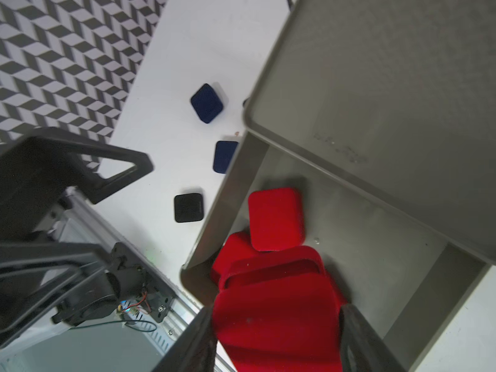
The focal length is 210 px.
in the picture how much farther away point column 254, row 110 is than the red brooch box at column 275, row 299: 9.3 cm.
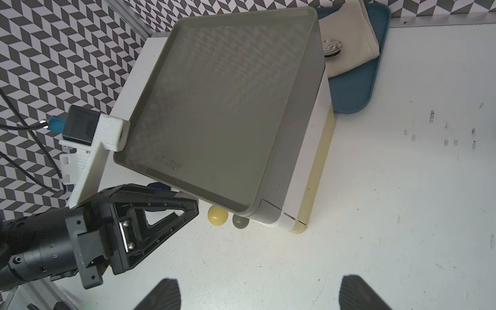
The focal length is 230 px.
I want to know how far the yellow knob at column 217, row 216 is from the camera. 31.0 cm.
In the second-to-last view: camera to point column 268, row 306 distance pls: 7.9 cm.
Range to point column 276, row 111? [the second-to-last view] 16.6 cm.
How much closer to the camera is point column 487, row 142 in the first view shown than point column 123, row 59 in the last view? 61.6 cm.
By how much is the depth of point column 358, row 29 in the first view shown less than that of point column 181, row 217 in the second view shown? 9.2 cm.
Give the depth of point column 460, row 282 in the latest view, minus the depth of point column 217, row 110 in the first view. -14.7 cm.
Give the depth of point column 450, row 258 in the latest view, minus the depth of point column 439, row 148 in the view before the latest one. 17.1 cm.
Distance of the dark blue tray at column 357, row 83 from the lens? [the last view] 40.8 cm.
